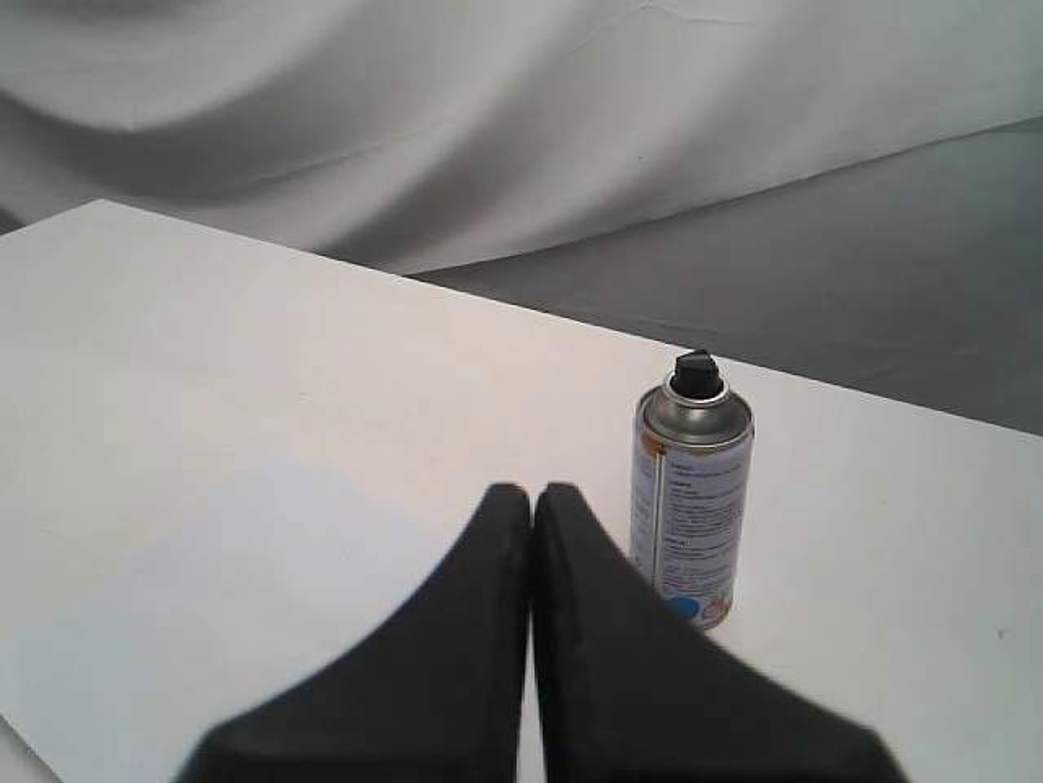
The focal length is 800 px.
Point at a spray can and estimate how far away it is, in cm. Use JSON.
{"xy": [690, 514], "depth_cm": 42.1}
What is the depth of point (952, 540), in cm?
53.0
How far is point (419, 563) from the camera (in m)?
0.52
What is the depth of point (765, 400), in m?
0.68
